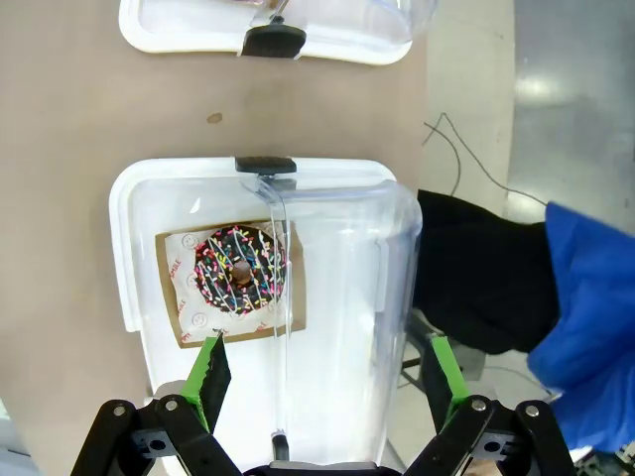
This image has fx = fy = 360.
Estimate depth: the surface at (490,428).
around 8.5 cm
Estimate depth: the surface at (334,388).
around 46.8 cm
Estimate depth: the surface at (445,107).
around 129.8 cm
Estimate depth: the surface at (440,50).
around 122.6 cm
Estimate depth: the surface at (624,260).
around 34.9 cm
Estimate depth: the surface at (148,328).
around 36.2 cm
